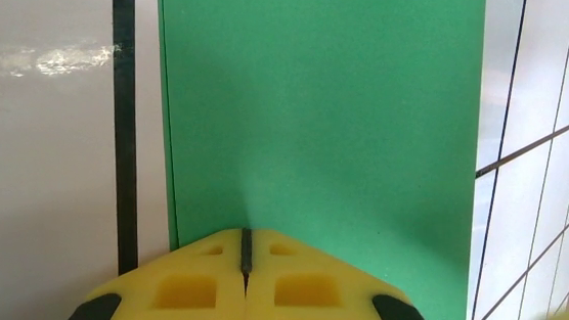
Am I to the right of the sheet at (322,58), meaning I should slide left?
No

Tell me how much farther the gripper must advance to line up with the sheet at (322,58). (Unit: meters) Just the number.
0.023

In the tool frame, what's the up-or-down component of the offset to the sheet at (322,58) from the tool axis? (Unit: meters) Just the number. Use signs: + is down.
-0.038

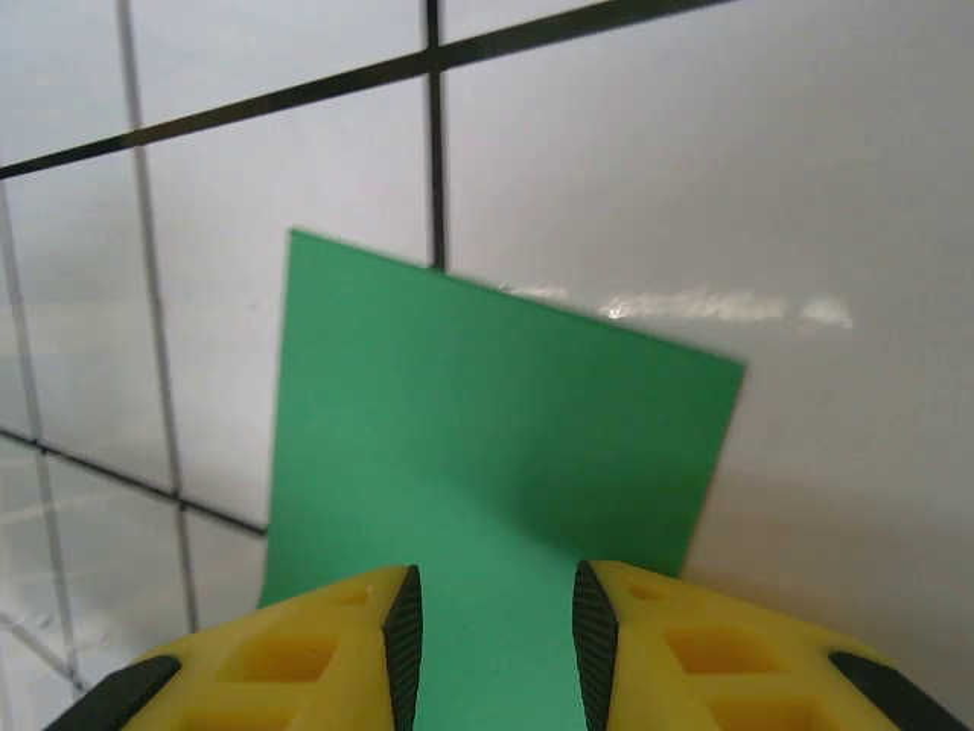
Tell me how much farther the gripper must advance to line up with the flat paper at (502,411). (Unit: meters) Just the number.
0.022

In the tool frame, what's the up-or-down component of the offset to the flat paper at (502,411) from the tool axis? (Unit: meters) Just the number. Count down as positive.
-0.020

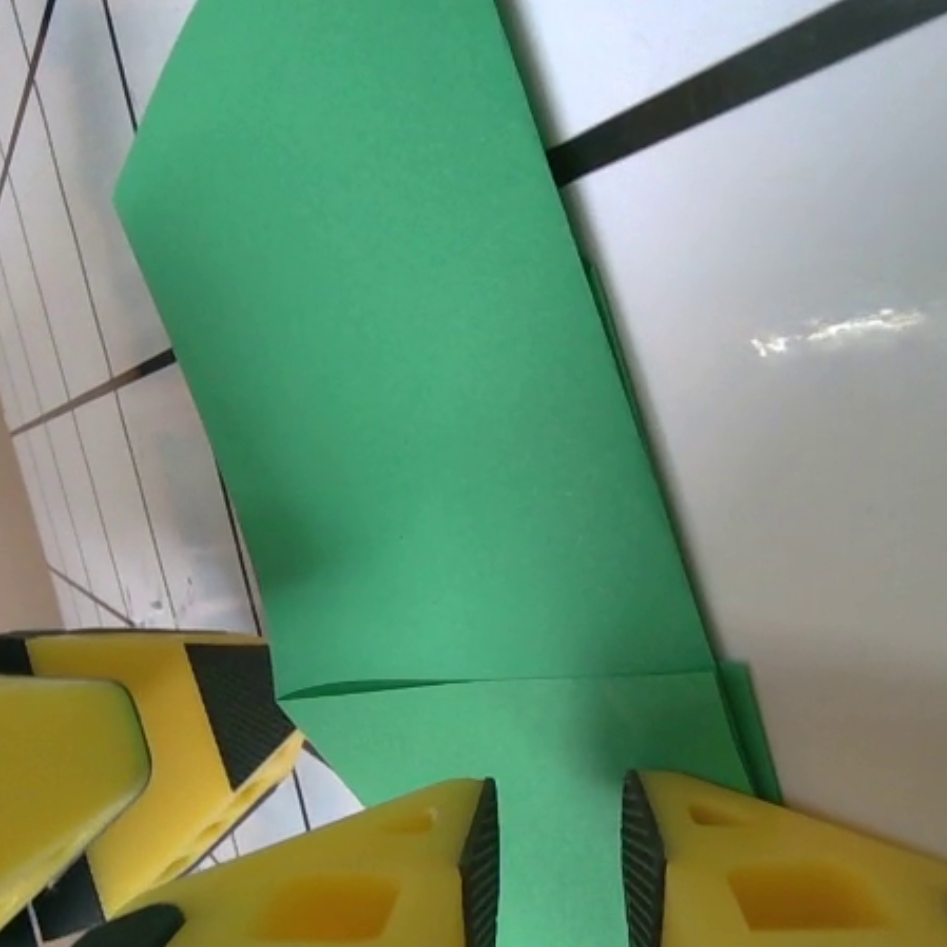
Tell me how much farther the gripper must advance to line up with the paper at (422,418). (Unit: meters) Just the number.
0.034

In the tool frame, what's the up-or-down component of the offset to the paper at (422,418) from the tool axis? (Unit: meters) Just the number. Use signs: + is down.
-0.035

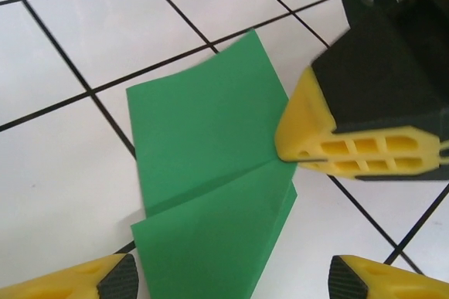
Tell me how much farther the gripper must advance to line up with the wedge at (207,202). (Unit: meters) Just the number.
0.081

